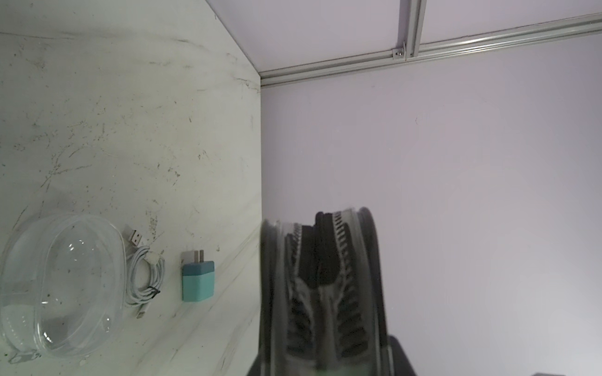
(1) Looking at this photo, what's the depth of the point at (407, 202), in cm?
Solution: 72.1 centimetres
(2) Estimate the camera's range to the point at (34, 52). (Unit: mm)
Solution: 284 millimetres
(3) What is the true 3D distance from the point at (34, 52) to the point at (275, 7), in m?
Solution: 0.452 metres
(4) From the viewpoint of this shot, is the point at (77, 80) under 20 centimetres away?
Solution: no
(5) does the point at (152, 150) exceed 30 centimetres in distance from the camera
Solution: yes
